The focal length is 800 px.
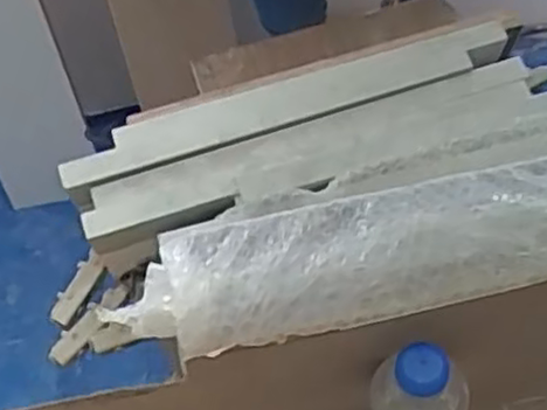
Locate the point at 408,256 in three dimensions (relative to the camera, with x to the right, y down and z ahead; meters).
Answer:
(0.081, 0.031, 0.475)

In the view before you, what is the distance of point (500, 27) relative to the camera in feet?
2.089

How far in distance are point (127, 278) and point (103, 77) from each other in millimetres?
867

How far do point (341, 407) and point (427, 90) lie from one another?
0.247 meters

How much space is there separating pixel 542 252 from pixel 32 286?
3.770 feet

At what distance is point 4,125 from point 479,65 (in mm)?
1133

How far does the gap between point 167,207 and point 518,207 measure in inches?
9.51

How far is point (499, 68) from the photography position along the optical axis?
2.028 feet

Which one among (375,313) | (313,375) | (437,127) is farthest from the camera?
(437,127)

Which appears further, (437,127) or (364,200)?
(437,127)

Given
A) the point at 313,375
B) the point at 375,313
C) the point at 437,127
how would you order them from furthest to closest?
the point at 437,127
the point at 313,375
the point at 375,313

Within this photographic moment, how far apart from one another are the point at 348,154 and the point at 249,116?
3.61 inches

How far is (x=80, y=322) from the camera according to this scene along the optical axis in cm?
63.3

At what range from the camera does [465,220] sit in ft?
1.588

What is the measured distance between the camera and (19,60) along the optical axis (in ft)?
4.748

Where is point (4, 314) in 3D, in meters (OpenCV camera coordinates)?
(-0.465, 0.190, 1.422)

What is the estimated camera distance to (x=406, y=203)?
502 millimetres

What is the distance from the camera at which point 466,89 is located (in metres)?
0.609

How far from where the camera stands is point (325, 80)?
61.4 centimetres

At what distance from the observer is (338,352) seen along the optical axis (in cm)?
47.8

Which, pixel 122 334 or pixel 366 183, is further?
pixel 122 334

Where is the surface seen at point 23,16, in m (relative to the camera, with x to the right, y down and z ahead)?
(-0.422, -0.319, 1.383)

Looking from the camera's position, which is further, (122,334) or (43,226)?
(43,226)
